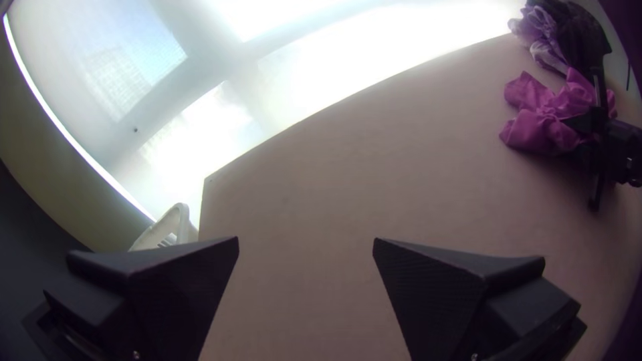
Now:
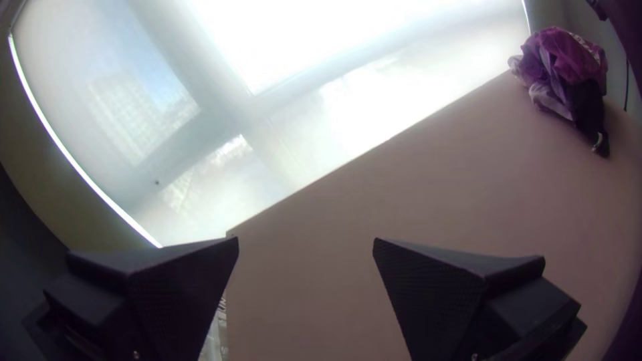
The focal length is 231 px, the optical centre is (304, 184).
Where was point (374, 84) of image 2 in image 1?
[368, 35]
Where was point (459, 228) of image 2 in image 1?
[464, 162]
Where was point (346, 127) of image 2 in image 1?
[337, 76]
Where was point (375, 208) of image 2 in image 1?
[368, 142]
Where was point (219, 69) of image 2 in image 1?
[208, 12]
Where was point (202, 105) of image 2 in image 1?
[190, 52]
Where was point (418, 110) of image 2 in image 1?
[414, 67]
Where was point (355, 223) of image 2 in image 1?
[345, 158]
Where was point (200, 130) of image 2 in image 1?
[185, 74]
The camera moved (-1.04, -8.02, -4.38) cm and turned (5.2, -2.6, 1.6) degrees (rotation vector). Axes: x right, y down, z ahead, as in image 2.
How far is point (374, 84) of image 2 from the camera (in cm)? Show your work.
Match in image 1: (368, 35)
Lens distortion: too large to triangulate
Estimated depth ≈ 57.3 cm
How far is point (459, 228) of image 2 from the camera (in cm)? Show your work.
Match in image 1: (464, 162)
Lens distortion: too large to triangulate
Estimated depth ≈ 28.9 cm
